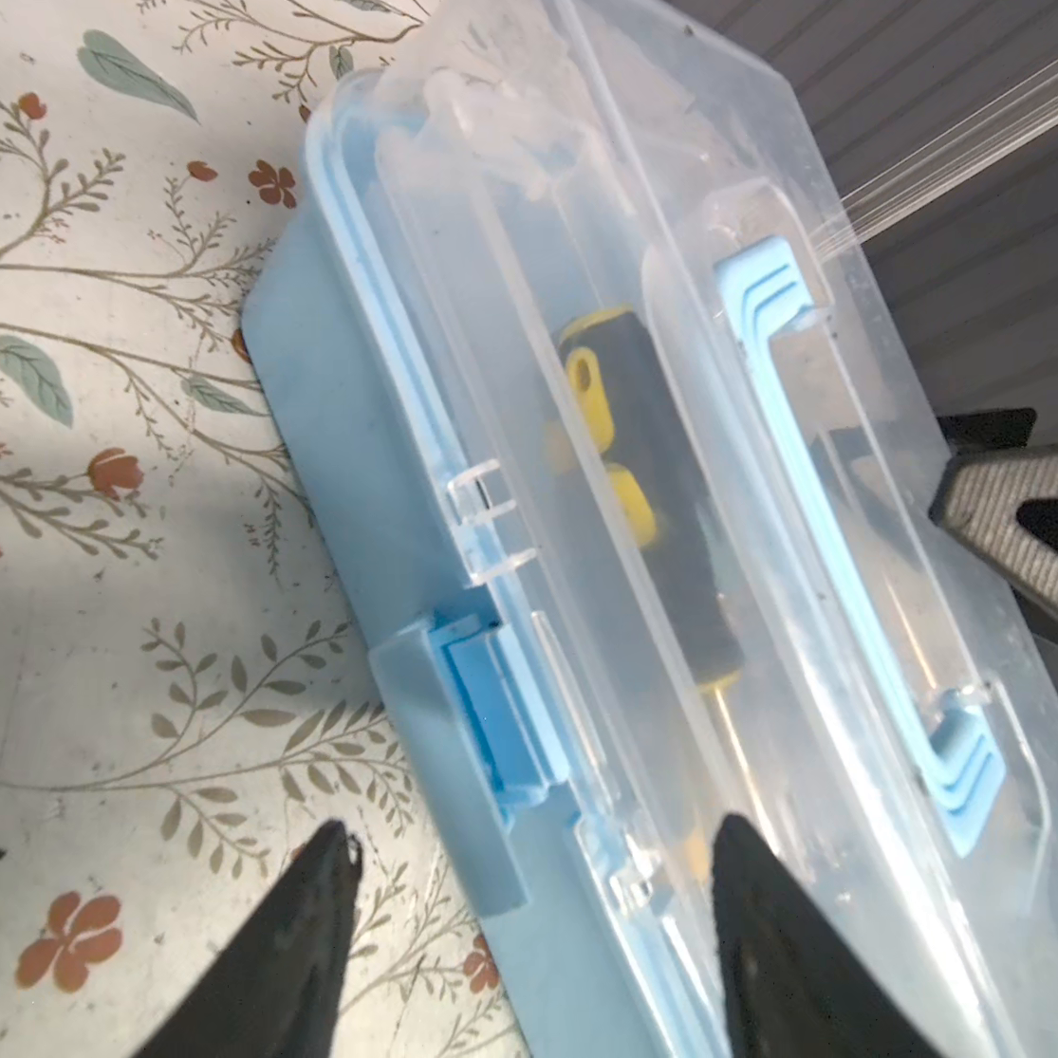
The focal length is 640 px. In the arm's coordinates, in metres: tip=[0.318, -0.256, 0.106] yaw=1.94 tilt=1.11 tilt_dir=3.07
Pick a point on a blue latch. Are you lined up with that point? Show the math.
Blue latch: pixel (494, 709)
Where the gripper would land if lowered vertically: (276, 856)
Gap right in the image ≈ 0.015 m
Gap up in the image ≈ 0.025 m
Image right, in the arm's axes = (cos(yaw), sin(yaw)) = (cos(1.94), sin(1.94)) = (-0.361, 0.933)
Image up, in the arm's axes = (-sin(yaw), cos(yaw)) = (-0.933, -0.361)
Move = gap right · image right + gap up · image up = 0.015 · (-0.361, 0.933) + 0.025 · (-0.933, -0.361) = (-0.029, 0.005) m
Goal = tip + move = (0.318, -0.256) + (-0.029, 0.005) = (0.289, -0.251) m
Length of the move = √((-0.029)² + 0.005²) = 0.029 m
Lined up (within 0.02 m)? 0.029 ≥ 0.02, so no
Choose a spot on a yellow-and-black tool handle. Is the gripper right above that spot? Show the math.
Yellow-and-black tool handle: pixel (613, 453)
Where the gripper would land if lowered vertically: (276, 856)
Gap right in the image ≈ 0.013 m
Gap up in the image ≈ 0.065 m
Image right, in the arm's axes = (cos(yaw), sin(yaw)) = (cos(1.94), sin(1.94)) = (-0.361, 0.933)
Image up, in the arm's axes = (-sin(yaw), cos(yaw)) = (-0.933, -0.361)
Move = gap right · image right + gap up · image up = 0.013 · (-0.361, 0.933) + 0.065 · (-0.933, -0.361) = (-0.065, -0.011) m
Goal = tip + move = (0.318, -0.256) + (-0.065, -0.011) = (0.253, -0.267) m
Length of the move = √((-0.065)² + (-0.011)²) = 0.066 m
Lined up (within 0.02 m)? 0.066 ≥ 0.02, so no
